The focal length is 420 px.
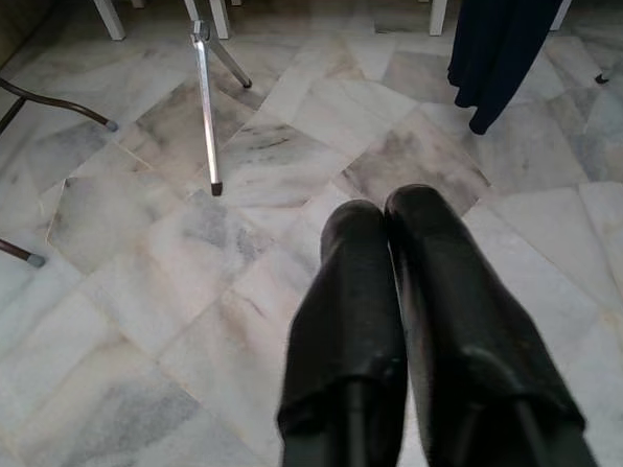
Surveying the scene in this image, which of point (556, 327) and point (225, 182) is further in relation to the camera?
point (225, 182)

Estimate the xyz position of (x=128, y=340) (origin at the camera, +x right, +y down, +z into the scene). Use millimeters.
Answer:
(-357, 207, 819)

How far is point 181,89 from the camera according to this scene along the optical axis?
4.221 feet

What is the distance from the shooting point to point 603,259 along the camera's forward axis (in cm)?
83.7

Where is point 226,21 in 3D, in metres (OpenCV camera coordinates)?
(-0.285, -0.714, 1.401)

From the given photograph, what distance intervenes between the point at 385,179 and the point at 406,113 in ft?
0.840

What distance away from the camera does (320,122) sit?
114.7 centimetres

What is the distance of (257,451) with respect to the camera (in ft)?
2.240

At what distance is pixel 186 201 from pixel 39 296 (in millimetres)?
369

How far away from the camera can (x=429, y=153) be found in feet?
3.420

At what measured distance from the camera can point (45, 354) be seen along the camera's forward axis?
32.16 inches

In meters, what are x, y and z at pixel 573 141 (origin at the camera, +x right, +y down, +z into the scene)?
(0.659, -0.232, 1.028)

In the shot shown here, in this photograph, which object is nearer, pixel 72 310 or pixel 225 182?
pixel 72 310

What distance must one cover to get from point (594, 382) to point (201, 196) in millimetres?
890

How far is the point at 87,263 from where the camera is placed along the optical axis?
930mm

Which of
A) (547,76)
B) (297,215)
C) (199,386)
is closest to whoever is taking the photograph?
(199,386)

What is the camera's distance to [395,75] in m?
1.247

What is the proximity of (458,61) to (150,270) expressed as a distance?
0.854 metres

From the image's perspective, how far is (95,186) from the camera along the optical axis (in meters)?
1.069

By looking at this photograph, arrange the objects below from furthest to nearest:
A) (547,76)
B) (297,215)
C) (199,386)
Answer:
1. (547,76)
2. (297,215)
3. (199,386)

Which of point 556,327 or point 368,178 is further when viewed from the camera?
point 368,178

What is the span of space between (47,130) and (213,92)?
488mm

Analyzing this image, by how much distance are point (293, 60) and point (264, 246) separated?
0.718 metres
